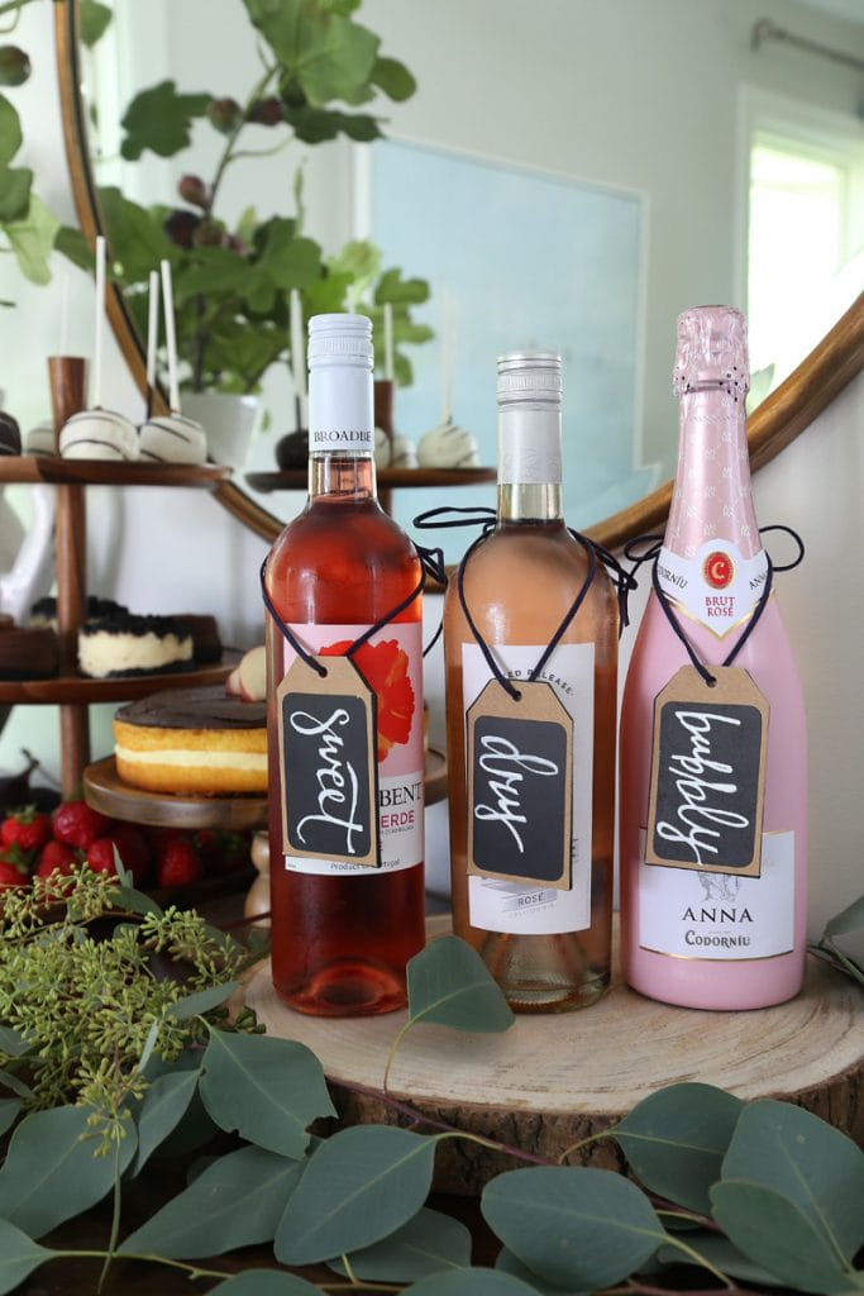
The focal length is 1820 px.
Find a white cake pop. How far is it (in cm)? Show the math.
Position in the image: (96, 419)
Edge pixels: (99, 234), (99, 457)
Size in pixels = 457 - 234 = 223 px
Actual size ≈ 13.8 cm
Depth = focal length × actual size / size in pixels = 1820 × 13.8 / 223 = 112.6 cm
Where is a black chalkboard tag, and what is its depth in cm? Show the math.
Position in the image: (521, 787)
Edge pixels: (519, 684), (529, 885)
Size in pixels = √((529 - 519)² + (885 - 684)²) = 201 px
Actual size ≈ 9.0 cm
Depth = focal length × actual size / size in pixels = 1820 × 9.0 / 201 = 81.5 cm
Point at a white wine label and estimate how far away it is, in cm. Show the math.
Position in the image: (580, 706)
Edge pixels: (538, 934), (543, 644)
Size in pixels = √((543 - 538)² + (934 - 644)²) = 290 px
Actual size ≈ 13.0 cm
Depth = focal length × actual size / size in pixels = 1820 × 13.0 / 290 = 81.6 cm
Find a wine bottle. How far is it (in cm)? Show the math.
Position in the image: (712, 720)
Edge pixels: (712, 311), (712, 1006)
Size in pixels = 1006 - 311 = 695 px
Actual size ≈ 30.9 cm
Depth = focal length × actual size / size in pixels = 1820 × 30.9 / 695 = 80.9 cm
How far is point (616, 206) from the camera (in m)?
0.97
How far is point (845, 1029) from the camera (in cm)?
79.4
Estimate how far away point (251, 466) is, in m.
1.26
